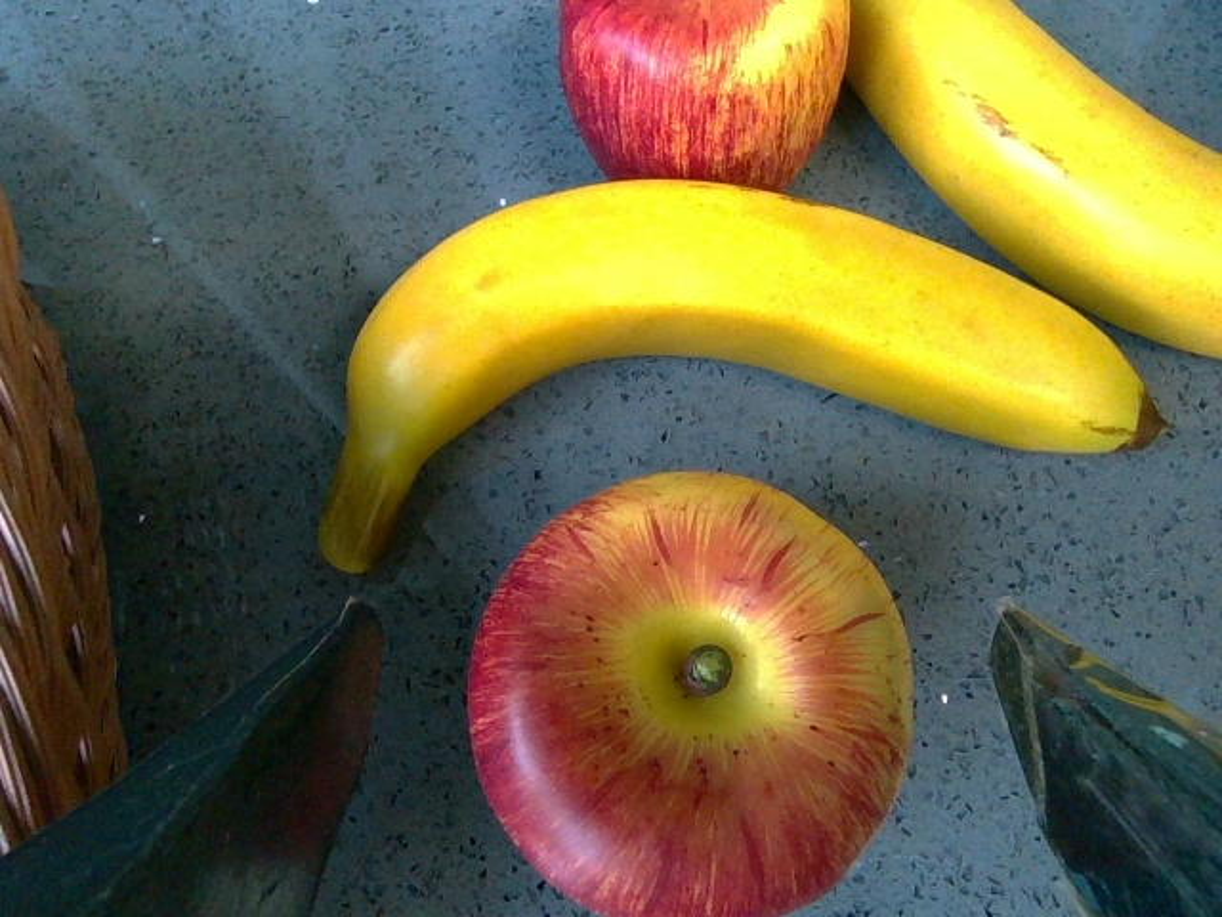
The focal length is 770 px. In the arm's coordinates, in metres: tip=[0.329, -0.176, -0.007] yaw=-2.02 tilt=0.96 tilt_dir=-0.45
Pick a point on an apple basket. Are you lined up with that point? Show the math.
Apple basket: pixel (62, 730)
Going straight down, the gripper lands at: (667, 648)
Error right in the image ≈ -0.093 m
Error up in the image ≈ -0.013 m
Image right, in the arm's axes = (cos(yaw), sin(yaw)) = (cos(-2.02), sin(-2.02)) = (-0.434, -0.901)
Image up, in the arm's axes = (-sin(yaw), cos(yaw)) = (0.901, -0.434)
Move = error right * image right + error up * image up = -0.093 * (-0.434, -0.901) + (-0.013) * (0.901, -0.434) = (0.029, 0.089) m
New position = tip + move = (0.329, -0.176) + (0.029, 0.089) = (0.358, -0.087) m
Length of the move = sqrt(0.029^2 + 0.089^2) = 0.094 m
Lined up (within 0.02 m)? 0.094 >= 0.02, so no
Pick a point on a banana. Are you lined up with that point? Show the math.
Banana: pixel (1100, 201)
Going straight down, the gripper lands at: (667, 648)
Error right in the image ≈ 0.103 m
Error up in the image ≈ 0.107 m
Image right, in the arm's axes = (cos(yaw), sin(yaw)) = (cos(-2.02), sin(-2.02)) = (-0.434, -0.901)
Image up, in the arm's axes = (-sin(yaw), cos(yaw)) = (0.901, -0.434)
Move = error right * image right + error up * image up = 0.103 * (-0.434, -0.901) + 0.107 * (0.901, -0.434) = (0.052, -0.139) m
New position = tip + move = (0.329, -0.176) + (0.052, -0.139) = (0.381, -0.315) m
Length of the move = sqrt(0.052^2 + (-0.139)^2) = 0.148 m
Lined up (within 0.02 m)? 0.148 >= 0.02, so no
